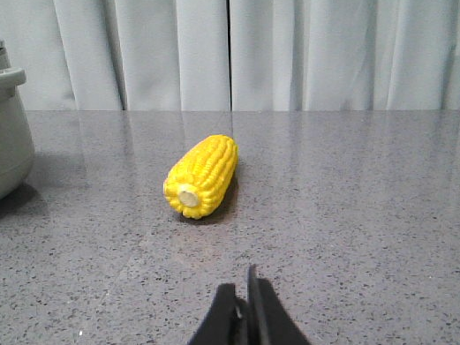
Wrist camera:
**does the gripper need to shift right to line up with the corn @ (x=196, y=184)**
no

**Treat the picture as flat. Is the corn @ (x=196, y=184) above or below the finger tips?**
above

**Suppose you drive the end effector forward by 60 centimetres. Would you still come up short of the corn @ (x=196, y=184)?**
no

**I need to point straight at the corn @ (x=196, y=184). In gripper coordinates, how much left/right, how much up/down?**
3.8 centimetres to the left; 4.5 centimetres down

